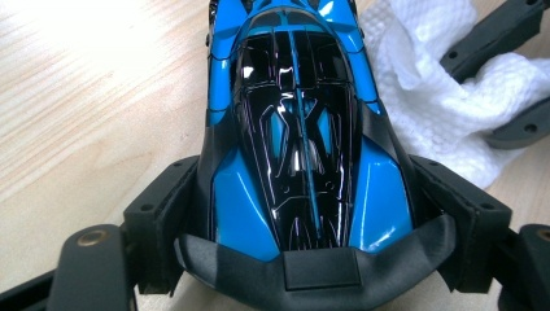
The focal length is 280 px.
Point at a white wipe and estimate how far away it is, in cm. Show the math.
Pixel: (444, 113)
Opposite edges: (359, 19), (503, 124)
Size in pixels = √((503 − 359)² + (124 − 19)²) = 178 px
Actual size ≈ 6.5 cm
Depth = focal length × actual size ÷ size in pixels = 280 × 6.5 ÷ 178 = 10.2 cm
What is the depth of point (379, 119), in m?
0.084
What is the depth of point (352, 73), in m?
0.094
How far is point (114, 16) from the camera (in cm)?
16.1
